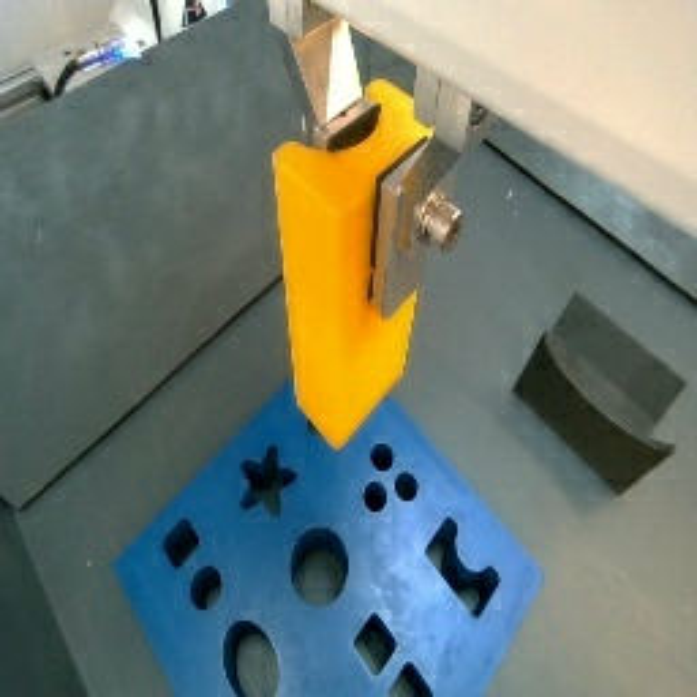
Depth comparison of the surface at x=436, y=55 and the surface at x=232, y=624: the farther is the surface at x=232, y=624.
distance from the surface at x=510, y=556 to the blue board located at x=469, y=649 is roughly 6.1 cm
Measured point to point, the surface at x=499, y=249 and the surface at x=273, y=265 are 27.6 cm apart.
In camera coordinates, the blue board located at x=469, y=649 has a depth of 29.4 cm.
